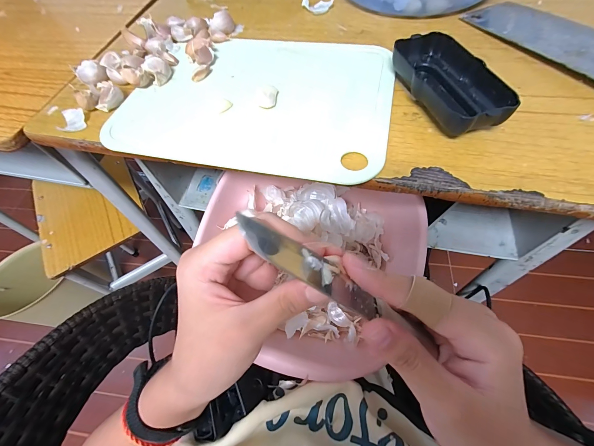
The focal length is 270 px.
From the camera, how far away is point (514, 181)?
18.6cm

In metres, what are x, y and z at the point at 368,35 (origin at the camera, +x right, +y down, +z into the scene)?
(0.080, -0.208, 0.299)

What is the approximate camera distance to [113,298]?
0.355 metres

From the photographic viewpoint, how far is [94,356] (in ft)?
1.100

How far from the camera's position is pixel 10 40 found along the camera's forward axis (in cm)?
35.7

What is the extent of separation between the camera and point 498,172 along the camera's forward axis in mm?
190

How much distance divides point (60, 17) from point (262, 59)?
1.099 feet

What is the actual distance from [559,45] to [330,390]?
0.374m

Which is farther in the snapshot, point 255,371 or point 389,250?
point 389,250

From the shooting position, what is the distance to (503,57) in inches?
10.19

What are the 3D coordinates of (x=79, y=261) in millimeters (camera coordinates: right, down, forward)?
(-445, 78, 551)

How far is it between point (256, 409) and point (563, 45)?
1.380ft

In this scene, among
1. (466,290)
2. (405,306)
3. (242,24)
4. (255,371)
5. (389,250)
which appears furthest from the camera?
(466,290)

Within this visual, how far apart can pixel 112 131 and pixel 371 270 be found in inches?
10.04

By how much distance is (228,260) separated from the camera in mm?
137

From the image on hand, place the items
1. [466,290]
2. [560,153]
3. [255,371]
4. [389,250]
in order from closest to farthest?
[560,153], [255,371], [389,250], [466,290]

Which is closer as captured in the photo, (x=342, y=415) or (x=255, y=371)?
(x=342, y=415)

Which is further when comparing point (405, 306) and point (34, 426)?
point (34, 426)

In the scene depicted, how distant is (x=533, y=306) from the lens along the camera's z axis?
921mm

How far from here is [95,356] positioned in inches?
13.23

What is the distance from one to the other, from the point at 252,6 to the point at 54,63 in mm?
254

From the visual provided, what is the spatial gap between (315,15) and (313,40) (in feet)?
0.193

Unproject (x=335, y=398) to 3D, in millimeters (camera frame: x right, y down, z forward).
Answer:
(33, 149, 228)
